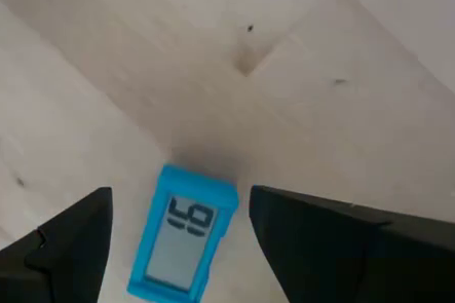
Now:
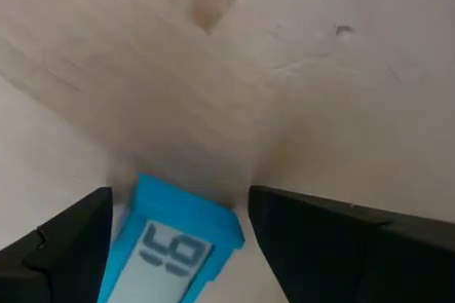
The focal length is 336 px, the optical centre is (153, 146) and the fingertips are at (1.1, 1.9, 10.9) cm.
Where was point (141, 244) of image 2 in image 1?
[168, 213]
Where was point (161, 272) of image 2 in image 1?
[185, 234]
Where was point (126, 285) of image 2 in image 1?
[161, 246]
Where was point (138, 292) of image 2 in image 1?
[170, 251]
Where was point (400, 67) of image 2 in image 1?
[379, 110]
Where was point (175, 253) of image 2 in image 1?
[192, 218]
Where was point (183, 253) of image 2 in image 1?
[198, 217]
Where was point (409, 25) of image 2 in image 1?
[386, 82]
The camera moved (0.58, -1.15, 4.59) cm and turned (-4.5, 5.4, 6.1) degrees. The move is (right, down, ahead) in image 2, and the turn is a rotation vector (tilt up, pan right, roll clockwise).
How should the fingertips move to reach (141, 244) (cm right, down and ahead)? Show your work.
Same point in image 1: (168, 213)
Lens distortion: small
Corrected for the turn = (168, 213) rotated by (4.5, -5.4, -6.1) degrees = (142, 186)
Shift in y = 186 - 244 = -58 px
Pixels from centre = 186 - 146 = 40 px
Depth = (focal length * move down - pixels from centre * move ahead) / shift = (336 * (-1.15) - 40 * 4.59) / (-58) = (-386.4 - 183.6) / (-58) = -570 / (-58) = 9.8 cm
Right of the camera = (x - centre x) * depth / focal length = (141 - 153) * 9.8 / 336 = -0.4 cm
Down from the camera = (y - centre y) * depth / focal length = (244 - 146) * 9.8 / 336 = 2.9 cm
Offset = (right, down, depth) - fingertips = (-0.4, 2.9, 9.8) - (1.1, 1.9, 10.9) = (-1.5, 1.0, -1.1) cm
Would the fingertips close on that exact spot? yes
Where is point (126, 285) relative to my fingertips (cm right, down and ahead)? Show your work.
Same point in image 1: (161, 246)
Lens distortion: small
Corrected for the turn = (161, 246) rotated by (4.5, -5.4, -6.1) degrees = (139, 218)
Shift in y = 218 - 285 = -67 px
Pixels from centre = 218 - 146 = 72 px
Depth = (focal length * move down - pixels from centre * move ahead) / shift = (336 * (-1.15) - 72 * 4.59) / (-67) = (-386.4 - 330.48) / (-67) = -716.88 / (-67) = 10.7 cm
Right of the camera = (x - centre x) * depth / focal length = (126 - 153) * 10.7 / 336 = -0.9 cm
Down from the camera = (y - centre y) * depth / focal length = (285 - 146) * 10.7 / 336 = 4.4 cm
Offset = (right, down, depth) - fingertips = (-0.9, 4.4, 10.7) - (1.1, 1.9, 10.9) = (-2.0, 2.5, -0.2) cm
Would the fingertips close on that exact spot? no
